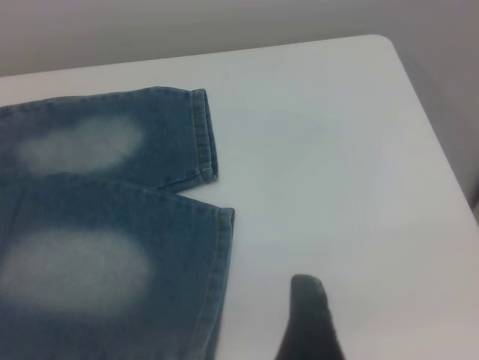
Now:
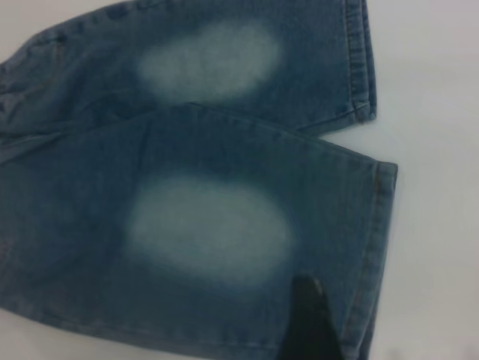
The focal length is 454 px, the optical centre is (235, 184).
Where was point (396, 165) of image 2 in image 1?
[233, 209]
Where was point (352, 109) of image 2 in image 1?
[199, 173]
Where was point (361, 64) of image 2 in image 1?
[206, 144]
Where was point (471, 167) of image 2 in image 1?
[286, 207]
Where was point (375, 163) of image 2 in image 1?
[217, 208]
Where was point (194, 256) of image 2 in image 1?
[59, 295]
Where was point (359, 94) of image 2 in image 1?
[204, 163]
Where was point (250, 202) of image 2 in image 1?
[114, 245]
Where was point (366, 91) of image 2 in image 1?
[209, 161]
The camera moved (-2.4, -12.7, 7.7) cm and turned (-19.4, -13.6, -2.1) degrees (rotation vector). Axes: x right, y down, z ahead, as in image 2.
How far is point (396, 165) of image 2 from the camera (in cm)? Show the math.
Same point in image 1: (233, 209)
Lens distortion: small
With the camera's turn undone = (233, 209) rotated by (19.4, 13.6, 2.1) degrees = (348, 51)
Parallax in y = 51 − 165 = -114 px
Pixels from centre = 51 − 184 = -133 px
Depth = (focal length × move down − pixels from centre × move ahead) / parallax = (454 × (-12.7) − (-133) × 7.7) / (-114) = (-5765.8 − (-1024.1)) / (-114) = -4741.7 / (-114) = 41.6 cm
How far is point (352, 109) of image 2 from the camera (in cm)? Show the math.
Same point in image 1: (199, 173)
Lens distortion: small
With the camera's turn undone = (199, 173) rotated by (19.4, 13.6, 2.1) degrees = (313, 11)
Parallax in y = 11 − 109 = -98 px
Pixels from centre = 11 − 184 = -173 px
Depth = (focal length × move down − pixels from centre × move ahead) / parallax = (454 × (-12.7) − (-173) × 7.7) / (-98) = (-5765.8 − (-1332.1)) / (-98) = -4433.7 / (-98) = 45.2 cm
